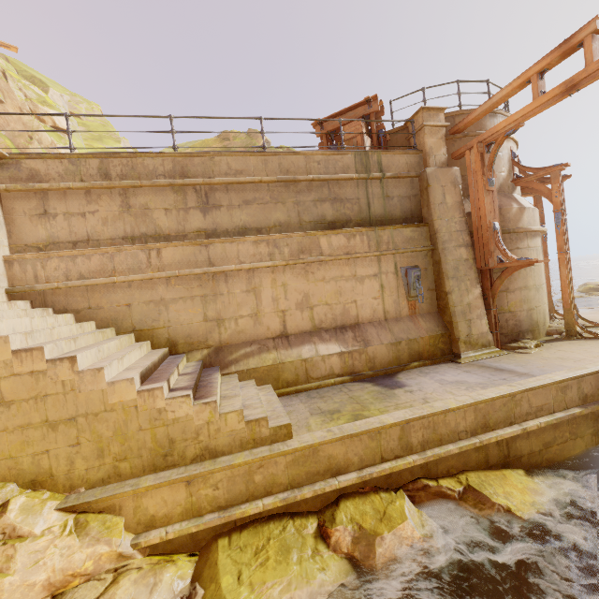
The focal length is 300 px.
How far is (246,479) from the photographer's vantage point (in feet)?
14.5

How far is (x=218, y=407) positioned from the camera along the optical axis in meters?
4.58

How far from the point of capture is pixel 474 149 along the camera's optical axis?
8.11m

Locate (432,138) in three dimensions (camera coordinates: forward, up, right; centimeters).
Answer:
(846, 453, 377)

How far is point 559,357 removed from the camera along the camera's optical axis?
7.21 m

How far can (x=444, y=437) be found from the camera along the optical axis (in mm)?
5262

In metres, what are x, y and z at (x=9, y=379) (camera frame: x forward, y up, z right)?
(3.87, -1.03, -3.74)

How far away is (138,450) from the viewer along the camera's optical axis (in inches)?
167

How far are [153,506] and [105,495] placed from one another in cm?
64

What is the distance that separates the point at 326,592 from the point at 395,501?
1.58 meters

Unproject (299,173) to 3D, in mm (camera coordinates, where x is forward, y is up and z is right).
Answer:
(7730, 3249, 12)

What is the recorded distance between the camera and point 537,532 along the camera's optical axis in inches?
188

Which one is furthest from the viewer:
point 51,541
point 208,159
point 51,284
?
point 208,159

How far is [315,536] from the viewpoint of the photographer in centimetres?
438

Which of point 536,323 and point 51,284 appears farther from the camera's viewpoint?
point 536,323

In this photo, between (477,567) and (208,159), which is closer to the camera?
(477,567)

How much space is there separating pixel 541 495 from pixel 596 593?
1206 millimetres

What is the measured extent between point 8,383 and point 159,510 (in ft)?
8.52

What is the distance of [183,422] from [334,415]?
8.67 feet

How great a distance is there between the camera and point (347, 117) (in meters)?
9.71

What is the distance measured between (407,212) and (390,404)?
543 centimetres

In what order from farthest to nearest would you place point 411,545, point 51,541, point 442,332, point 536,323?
1. point 536,323
2. point 442,332
3. point 411,545
4. point 51,541
